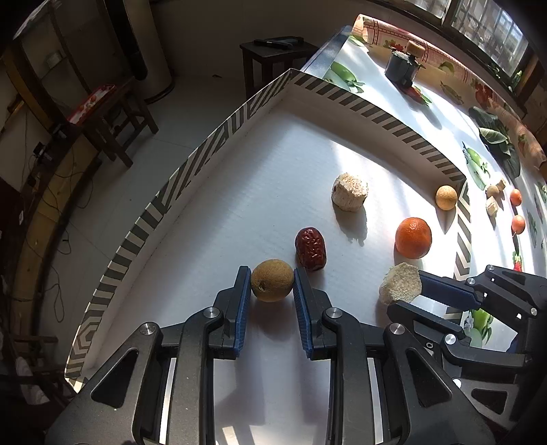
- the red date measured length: 29 mm.
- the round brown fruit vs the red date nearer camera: The round brown fruit.
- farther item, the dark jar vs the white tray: The dark jar.
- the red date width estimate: 19 mm.
